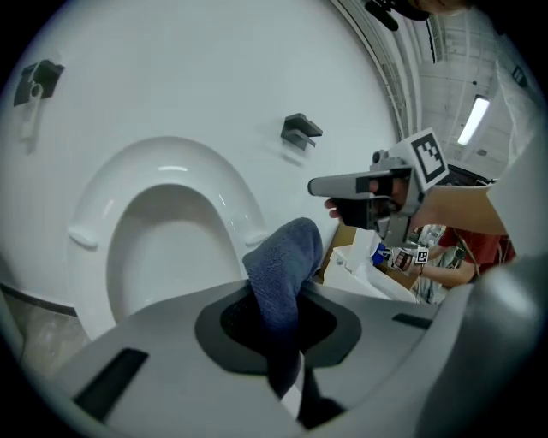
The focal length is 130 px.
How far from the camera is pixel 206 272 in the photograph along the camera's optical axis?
0.646 ft

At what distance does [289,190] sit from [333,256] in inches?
20.62

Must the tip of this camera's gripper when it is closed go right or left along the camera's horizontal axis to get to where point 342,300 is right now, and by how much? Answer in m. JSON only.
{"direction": "right", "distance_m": 0.034}

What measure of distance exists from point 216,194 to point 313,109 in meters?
0.713

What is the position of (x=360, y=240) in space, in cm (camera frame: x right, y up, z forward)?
(50.0, -13.8, 65.6)

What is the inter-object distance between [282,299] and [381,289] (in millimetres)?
895

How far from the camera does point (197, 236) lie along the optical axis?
0.181m

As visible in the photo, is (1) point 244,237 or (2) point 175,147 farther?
(1) point 244,237

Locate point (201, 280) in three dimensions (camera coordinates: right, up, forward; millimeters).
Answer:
(-125, -109, 192)

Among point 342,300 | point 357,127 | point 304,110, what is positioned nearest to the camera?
point 342,300

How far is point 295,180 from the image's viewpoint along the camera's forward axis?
65.0 centimetres

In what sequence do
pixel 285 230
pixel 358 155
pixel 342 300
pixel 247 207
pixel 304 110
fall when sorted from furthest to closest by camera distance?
pixel 358 155 > pixel 304 110 > pixel 247 207 > pixel 285 230 > pixel 342 300

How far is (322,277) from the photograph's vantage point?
1.188m

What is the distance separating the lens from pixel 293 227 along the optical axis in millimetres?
103

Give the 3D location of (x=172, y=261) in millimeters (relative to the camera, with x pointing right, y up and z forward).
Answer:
(-155, -68, 162)

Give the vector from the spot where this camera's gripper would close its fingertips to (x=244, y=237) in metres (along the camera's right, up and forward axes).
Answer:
(-0.061, 0.017, 0.115)

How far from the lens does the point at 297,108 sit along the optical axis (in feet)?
1.635

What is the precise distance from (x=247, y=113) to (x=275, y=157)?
213 millimetres

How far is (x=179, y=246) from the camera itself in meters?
0.166

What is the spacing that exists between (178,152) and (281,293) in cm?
20.0

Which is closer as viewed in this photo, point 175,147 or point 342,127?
point 175,147

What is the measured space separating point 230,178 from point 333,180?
14.9 cm

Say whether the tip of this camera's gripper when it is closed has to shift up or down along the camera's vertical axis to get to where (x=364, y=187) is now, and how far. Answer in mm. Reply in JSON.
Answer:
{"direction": "up", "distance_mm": 88}

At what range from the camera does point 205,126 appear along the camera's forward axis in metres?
0.340

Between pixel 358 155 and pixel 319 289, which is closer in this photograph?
pixel 319 289

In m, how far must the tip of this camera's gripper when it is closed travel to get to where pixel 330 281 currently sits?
0.864

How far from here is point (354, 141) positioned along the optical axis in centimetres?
87.6
